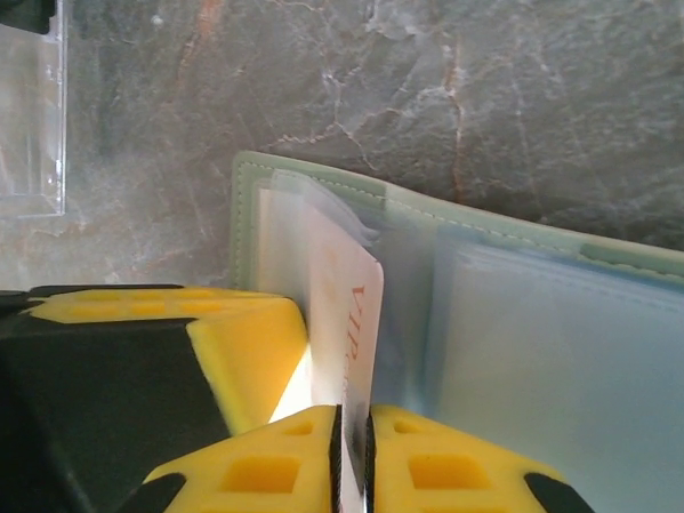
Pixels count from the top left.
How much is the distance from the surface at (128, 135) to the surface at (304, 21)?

10.7 cm

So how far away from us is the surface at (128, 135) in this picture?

18.4 cm

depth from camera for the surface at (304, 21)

11.1 cm

